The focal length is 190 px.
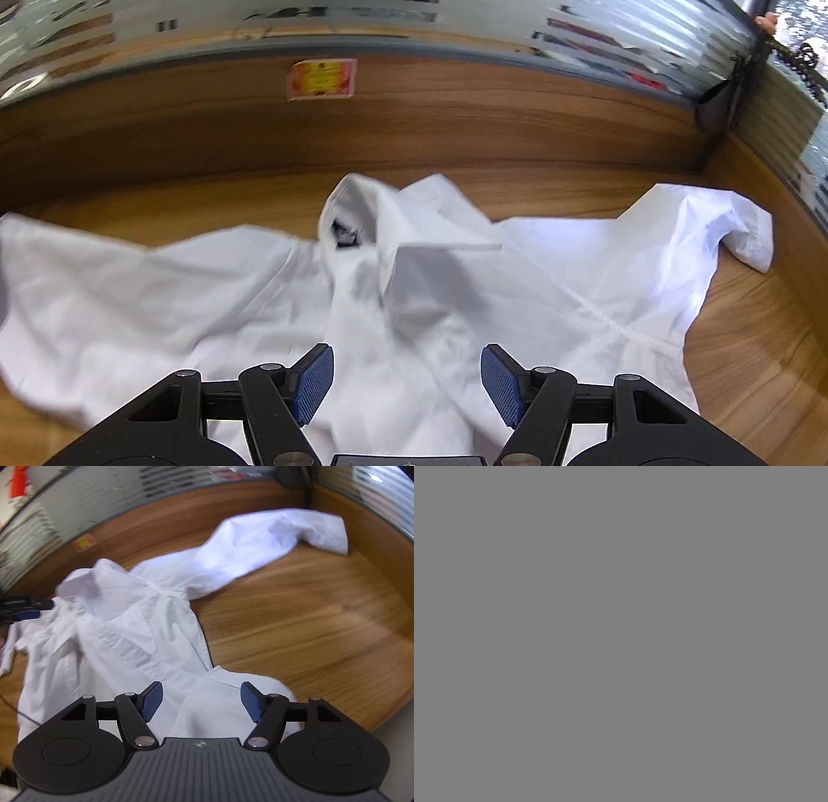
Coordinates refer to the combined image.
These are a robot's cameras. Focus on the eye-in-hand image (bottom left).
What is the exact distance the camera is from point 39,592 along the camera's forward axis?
17.71 inches

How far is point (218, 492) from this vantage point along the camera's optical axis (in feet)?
1.36

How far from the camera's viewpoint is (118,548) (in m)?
0.46

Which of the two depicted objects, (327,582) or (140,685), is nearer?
(140,685)

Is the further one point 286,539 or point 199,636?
point 286,539

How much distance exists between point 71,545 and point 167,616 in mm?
383

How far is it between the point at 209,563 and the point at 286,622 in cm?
18.4

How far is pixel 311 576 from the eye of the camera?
0.33 meters

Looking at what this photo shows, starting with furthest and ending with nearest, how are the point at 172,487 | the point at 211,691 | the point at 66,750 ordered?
the point at 172,487, the point at 211,691, the point at 66,750

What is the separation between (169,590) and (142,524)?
0.805ft

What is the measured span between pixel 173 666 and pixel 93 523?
0.44 m

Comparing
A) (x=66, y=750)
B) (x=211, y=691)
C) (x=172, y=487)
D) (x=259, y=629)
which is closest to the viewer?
(x=66, y=750)

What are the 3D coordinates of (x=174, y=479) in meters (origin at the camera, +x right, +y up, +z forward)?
(-0.067, 0.409, 0.365)

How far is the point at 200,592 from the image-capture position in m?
0.34

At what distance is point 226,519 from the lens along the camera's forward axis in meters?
0.48

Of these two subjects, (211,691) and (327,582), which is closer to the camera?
(211,691)

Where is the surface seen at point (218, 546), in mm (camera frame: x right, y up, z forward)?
(35, 184, 352)

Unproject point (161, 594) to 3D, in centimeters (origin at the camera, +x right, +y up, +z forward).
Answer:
(-7.3, 8.3, 34.9)

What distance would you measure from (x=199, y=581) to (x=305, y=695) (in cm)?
26.0

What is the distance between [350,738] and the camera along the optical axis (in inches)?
1.86

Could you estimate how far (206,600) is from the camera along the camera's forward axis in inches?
13.70

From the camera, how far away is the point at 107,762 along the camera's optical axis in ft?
0.14
